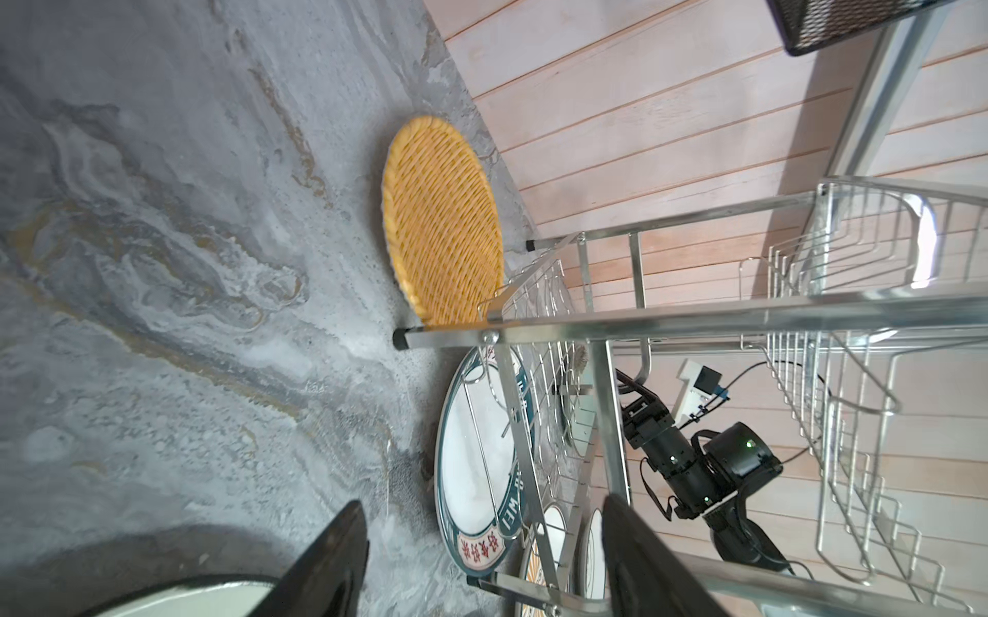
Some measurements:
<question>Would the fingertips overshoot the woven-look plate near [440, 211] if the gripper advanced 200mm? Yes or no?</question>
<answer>no</answer>
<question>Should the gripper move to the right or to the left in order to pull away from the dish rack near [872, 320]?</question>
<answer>left</answer>
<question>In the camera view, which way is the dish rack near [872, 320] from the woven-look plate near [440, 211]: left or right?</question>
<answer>right</answer>
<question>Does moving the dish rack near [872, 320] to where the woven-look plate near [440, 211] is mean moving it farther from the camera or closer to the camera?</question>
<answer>farther</answer>
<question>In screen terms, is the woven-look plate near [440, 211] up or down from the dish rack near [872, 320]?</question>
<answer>up</answer>
